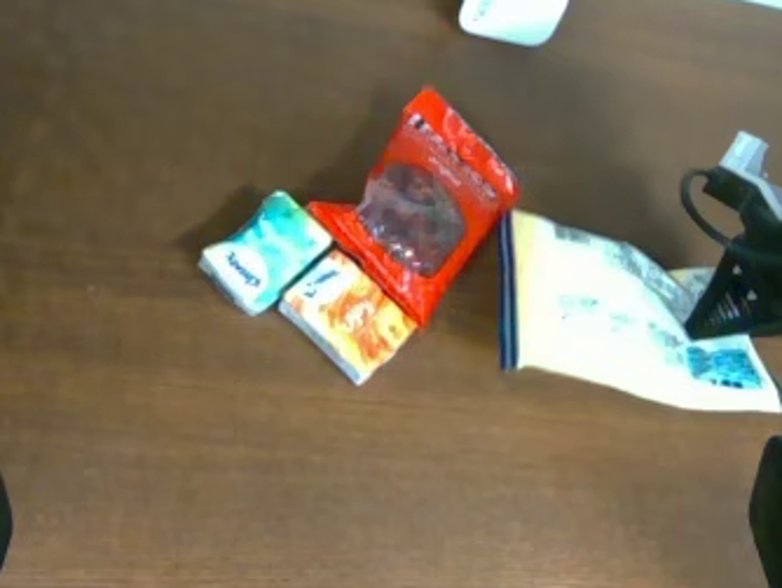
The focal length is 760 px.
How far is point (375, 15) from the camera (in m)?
0.667
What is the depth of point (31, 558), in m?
0.396
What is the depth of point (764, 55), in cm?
78.7
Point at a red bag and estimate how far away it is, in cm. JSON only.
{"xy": [443, 188], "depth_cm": 54.6}
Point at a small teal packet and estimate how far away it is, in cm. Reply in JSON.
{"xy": [261, 258], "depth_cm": 48.6}
